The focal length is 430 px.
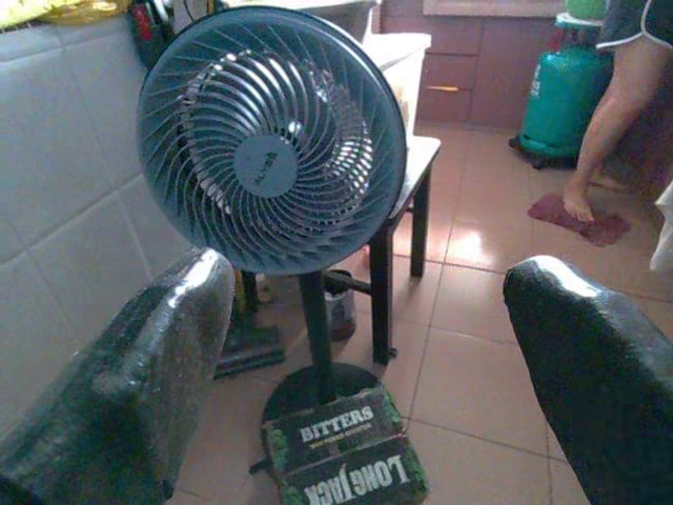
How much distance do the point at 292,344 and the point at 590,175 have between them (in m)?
1.109

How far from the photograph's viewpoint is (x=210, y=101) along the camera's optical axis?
0.379 m

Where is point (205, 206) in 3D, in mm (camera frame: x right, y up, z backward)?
(-133, 40, -431)

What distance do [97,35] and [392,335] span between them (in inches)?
32.20

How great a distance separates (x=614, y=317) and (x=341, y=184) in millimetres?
341

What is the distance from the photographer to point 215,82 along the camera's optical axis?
371mm

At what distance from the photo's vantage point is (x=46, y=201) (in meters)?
0.593

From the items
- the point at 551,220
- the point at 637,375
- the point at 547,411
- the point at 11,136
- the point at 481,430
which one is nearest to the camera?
the point at 637,375

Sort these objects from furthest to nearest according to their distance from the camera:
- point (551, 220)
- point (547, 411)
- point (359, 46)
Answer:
1. point (551, 220)
2. point (359, 46)
3. point (547, 411)

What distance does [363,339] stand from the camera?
1028 millimetres

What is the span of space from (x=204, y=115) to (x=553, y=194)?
1.386 m

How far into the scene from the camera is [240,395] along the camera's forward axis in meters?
0.913

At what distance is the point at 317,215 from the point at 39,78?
44.1 centimetres

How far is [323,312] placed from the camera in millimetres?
680

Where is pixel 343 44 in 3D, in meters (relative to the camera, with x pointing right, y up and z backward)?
(0.005, 0.168, -0.355)

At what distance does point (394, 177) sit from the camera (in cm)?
39.5

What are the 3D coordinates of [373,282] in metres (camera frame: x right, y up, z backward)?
(0.070, -0.070, -0.836)

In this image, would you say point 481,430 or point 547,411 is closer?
point 547,411

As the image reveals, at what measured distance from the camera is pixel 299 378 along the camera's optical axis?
2.979ft

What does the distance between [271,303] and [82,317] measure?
50.2 cm

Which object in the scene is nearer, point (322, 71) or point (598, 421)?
point (598, 421)

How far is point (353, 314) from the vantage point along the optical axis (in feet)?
3.376

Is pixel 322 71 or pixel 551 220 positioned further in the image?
pixel 551 220
